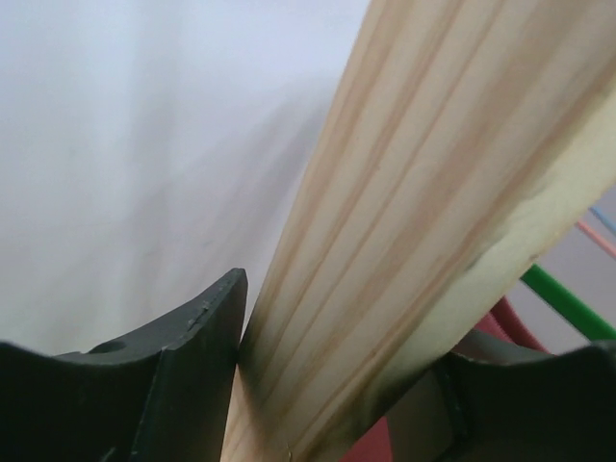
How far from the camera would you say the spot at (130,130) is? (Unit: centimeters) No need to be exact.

22 centimeters

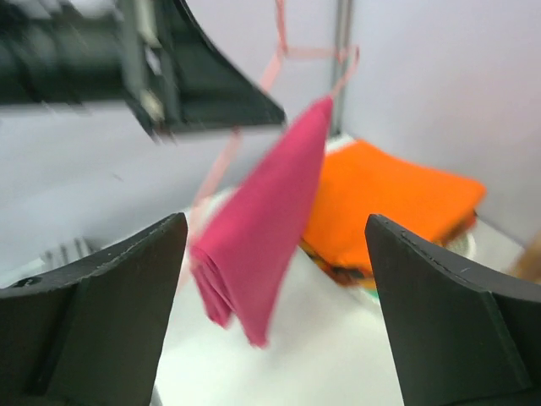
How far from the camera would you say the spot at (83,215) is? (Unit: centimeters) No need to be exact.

68 centimeters

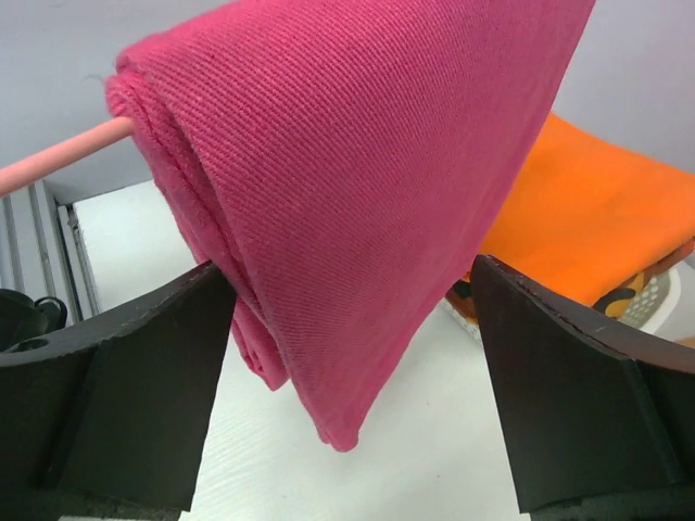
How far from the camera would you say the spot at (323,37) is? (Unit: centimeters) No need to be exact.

11 centimeters

